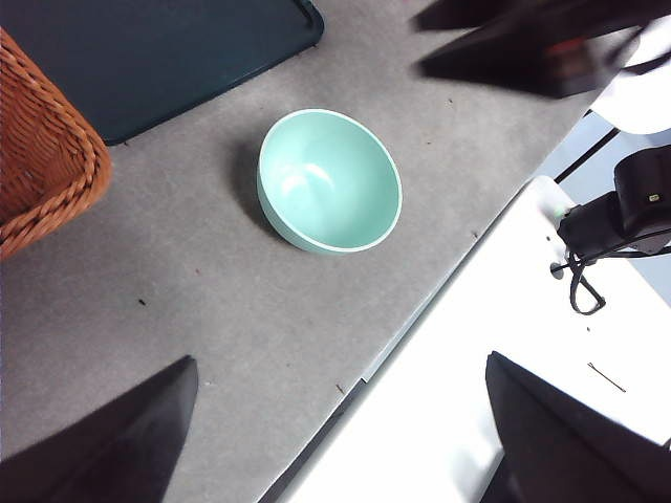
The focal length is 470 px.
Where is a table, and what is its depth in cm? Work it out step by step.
Pixel: (211, 304)
Endpoints: (136, 137), (384, 346)
Apparent span = sqrt((384 - 136)^2 + (346 - 137)^2) = 324 px
True span: about 25.6 cm
Depth = focal length * true span / apparent span = 470 * 25.6 / 324 = 37.1 cm
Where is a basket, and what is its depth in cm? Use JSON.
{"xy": [47, 157], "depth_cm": 30.0}
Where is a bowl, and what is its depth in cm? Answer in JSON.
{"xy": [330, 181], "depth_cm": 42.6}
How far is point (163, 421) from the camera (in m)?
0.102
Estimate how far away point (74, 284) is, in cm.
31.4
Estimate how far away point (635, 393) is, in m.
0.508
